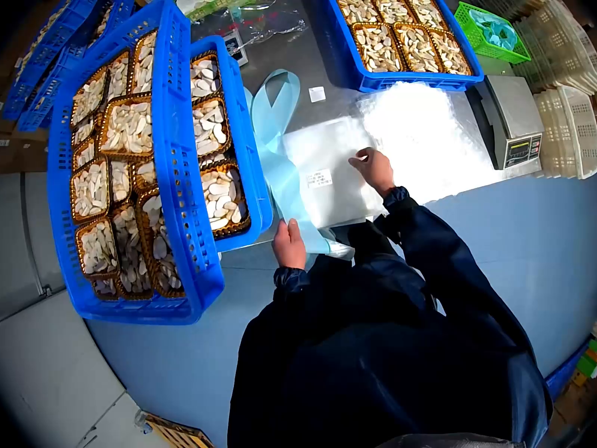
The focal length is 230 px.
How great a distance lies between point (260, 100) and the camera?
544 mm

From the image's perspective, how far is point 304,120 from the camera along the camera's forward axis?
571 millimetres

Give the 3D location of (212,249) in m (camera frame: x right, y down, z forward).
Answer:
(-0.136, 0.039, 0.342)

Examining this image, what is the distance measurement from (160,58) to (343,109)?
0.478m

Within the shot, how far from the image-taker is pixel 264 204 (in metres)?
0.415

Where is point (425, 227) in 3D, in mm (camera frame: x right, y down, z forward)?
(224, 6, 362)

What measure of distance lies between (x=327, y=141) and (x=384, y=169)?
0.178 metres

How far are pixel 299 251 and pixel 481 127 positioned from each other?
689 mm

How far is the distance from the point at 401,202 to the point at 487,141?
483mm

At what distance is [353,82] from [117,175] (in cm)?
63.6

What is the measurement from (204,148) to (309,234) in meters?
0.267

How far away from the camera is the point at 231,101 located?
0.333 meters

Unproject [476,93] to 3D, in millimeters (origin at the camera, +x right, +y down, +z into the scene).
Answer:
(569, -420, 477)

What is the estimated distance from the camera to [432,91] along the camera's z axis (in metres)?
0.474

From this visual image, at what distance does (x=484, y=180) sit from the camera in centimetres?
52.2

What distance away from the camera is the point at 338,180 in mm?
565

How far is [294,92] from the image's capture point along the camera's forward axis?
1.812ft

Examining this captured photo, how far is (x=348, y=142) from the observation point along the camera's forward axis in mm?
546
